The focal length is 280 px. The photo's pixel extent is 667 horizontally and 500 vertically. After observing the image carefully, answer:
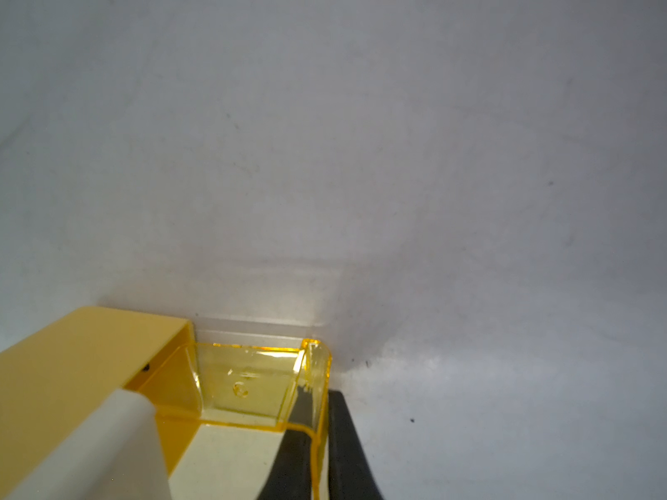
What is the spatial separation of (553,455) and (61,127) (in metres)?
0.199

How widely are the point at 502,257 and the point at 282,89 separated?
77mm

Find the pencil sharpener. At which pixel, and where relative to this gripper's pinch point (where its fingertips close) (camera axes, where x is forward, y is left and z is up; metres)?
(37,390), offset (-0.022, 0.077, 0.015)

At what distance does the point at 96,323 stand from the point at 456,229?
0.126 meters

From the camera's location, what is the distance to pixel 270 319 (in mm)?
102

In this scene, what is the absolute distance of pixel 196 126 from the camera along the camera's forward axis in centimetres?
8.3

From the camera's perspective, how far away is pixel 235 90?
78 mm

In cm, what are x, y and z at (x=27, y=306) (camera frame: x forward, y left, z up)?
(11.3, 13.1, -2.3)

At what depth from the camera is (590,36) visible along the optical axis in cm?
6.7

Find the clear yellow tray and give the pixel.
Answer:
(244, 386)

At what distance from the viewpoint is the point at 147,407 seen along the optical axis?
6.8 centimetres

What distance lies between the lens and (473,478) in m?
0.112

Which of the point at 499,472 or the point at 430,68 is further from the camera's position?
the point at 499,472

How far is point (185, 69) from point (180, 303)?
73 mm

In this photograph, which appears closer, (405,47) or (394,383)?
(405,47)

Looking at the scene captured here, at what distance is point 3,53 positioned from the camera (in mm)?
82

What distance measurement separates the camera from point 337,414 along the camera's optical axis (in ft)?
0.268

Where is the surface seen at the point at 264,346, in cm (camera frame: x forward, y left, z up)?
(10.6, 2.7, -3.4)
